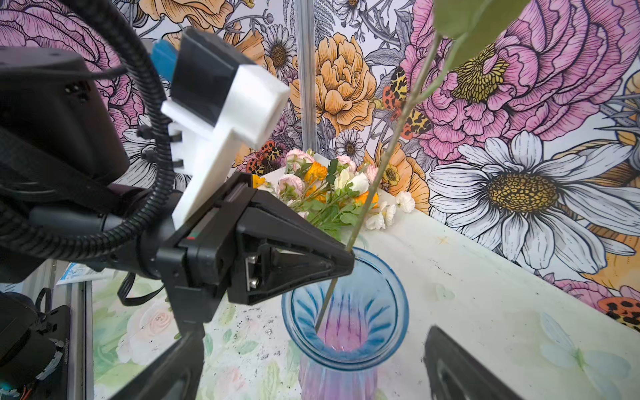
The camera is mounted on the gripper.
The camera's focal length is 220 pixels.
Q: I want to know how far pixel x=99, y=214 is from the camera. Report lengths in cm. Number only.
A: 13.9
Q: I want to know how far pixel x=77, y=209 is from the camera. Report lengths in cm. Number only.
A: 13.6
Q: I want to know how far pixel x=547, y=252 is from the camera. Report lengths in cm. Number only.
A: 43.2
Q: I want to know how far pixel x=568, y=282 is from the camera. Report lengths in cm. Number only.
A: 42.4
